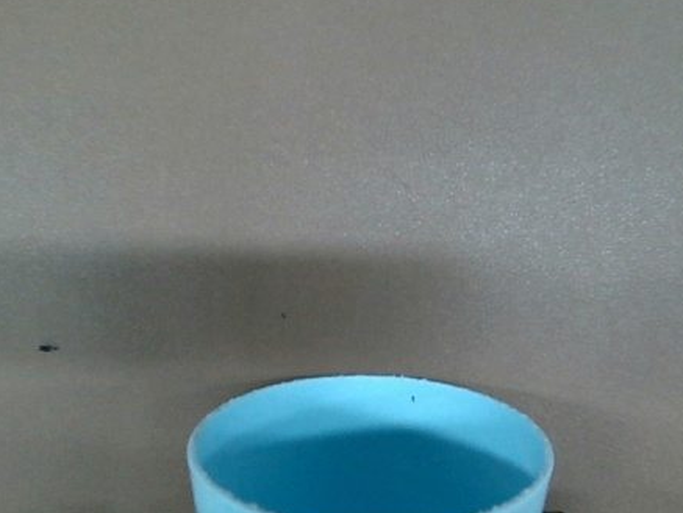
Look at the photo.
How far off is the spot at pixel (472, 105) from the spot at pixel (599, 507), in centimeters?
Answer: roughly 10.9 cm
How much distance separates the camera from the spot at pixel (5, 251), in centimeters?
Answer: roughly 16.4 cm
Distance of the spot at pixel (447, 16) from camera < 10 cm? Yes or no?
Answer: no
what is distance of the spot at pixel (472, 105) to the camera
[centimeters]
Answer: roughly 15.0 cm
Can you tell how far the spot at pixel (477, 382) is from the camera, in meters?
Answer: roughly 0.151 m
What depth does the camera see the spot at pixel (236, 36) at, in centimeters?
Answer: roughly 15.6 cm
